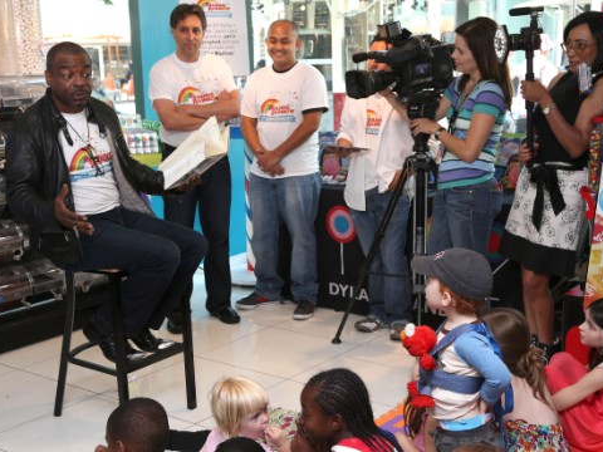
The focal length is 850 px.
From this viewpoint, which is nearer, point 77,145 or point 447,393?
point 447,393

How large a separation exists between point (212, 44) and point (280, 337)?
6.58ft

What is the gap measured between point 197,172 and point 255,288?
1941 millimetres

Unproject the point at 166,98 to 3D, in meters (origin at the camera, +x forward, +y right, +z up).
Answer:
(4.68, -0.74, 0.70)

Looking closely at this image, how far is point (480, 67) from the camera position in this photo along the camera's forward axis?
12.8 ft

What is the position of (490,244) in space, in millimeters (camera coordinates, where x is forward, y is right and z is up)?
(4361, 974, -94)

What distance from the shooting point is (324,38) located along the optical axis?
21.7ft

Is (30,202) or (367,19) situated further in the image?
(367,19)

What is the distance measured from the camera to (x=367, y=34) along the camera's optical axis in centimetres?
680

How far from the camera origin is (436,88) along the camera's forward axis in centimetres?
392

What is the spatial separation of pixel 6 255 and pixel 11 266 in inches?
5.0

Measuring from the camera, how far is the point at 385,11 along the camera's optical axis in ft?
22.2

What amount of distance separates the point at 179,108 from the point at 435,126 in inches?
59.7

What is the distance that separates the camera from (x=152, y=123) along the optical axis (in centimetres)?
540

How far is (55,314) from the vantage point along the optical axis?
4.59 meters

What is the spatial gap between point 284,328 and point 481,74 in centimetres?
177

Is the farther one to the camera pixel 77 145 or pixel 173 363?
pixel 173 363

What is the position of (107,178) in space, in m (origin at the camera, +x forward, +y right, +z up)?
(3.57, -0.81, 0.20)

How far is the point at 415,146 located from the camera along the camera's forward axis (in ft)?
13.0

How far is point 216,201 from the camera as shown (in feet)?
15.7

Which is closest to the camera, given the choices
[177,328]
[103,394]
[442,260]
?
[442,260]

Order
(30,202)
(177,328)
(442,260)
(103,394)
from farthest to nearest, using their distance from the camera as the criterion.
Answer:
1. (177,328)
2. (103,394)
3. (30,202)
4. (442,260)

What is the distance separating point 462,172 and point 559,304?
0.84 metres
